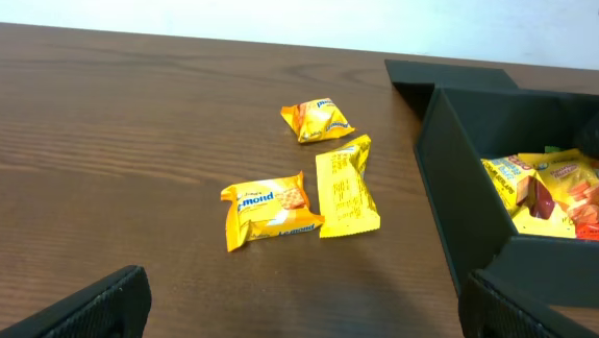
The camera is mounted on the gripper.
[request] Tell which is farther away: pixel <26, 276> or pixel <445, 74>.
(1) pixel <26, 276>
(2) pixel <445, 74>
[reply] (2) pixel <445, 74>
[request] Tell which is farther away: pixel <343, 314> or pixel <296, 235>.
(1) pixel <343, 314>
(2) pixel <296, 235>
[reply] (2) pixel <296, 235>
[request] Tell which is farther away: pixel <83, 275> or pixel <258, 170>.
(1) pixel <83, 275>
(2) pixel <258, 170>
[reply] (2) pixel <258, 170>
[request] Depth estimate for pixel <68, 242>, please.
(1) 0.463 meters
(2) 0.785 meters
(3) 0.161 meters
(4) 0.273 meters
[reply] (4) 0.273 meters
